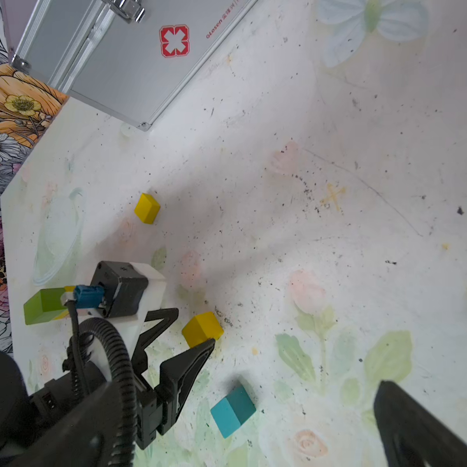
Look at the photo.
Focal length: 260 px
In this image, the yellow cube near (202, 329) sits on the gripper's left.
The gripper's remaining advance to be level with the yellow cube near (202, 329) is 16 cm.
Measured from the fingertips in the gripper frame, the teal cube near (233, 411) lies 1 cm left, 17 cm down and 11 cm forward.
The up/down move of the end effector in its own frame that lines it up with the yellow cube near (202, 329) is 12 cm down.
